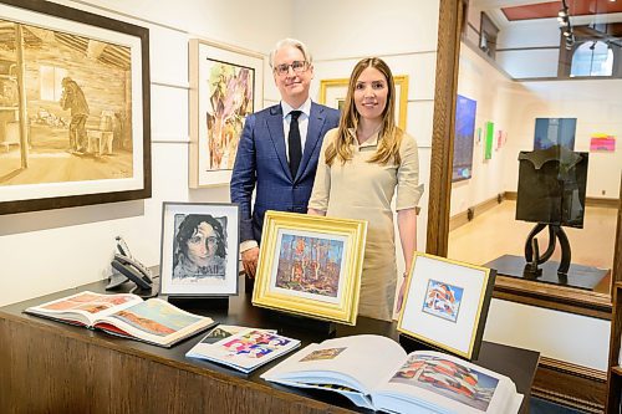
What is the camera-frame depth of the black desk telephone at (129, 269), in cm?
208.0
